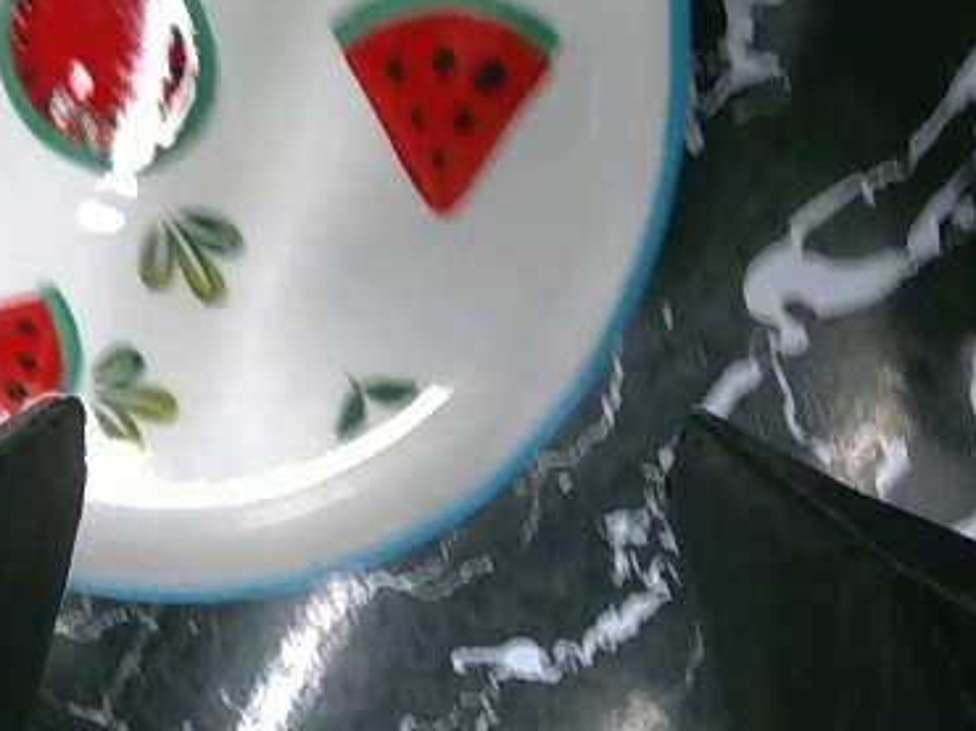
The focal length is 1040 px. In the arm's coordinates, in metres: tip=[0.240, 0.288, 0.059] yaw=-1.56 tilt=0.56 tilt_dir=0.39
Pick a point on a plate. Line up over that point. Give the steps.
Plate: at (172, 38)
Spot straight below the gripper: (418, 333)
Gap right in the picture: about -0.043 m
Gap up in the picture: about 0.050 m
Picture right, in the arm's axes = (cos(yaw), sin(yaw)) = (cos(-1.56), sin(-1.56)) = (0.011, -1.000)
Picture up, in the arm's axes = (-sin(yaw), cos(yaw)) = (1.000, 0.011)
Move = gap right * picture right + gap up * picture up = -0.043 * (0.011, -1.000) + 0.050 * (1.000, 0.011) = (0.050, 0.044) m
Goal = tip + move = (0.240, 0.288) + (0.050, 0.044) = (0.290, 0.332) m
Distance to move = sqrt(0.050^2 + 0.044^2) = 0.067 m
Lined up before moving (within 0.02 m)? 0.067 >= 0.02, so no
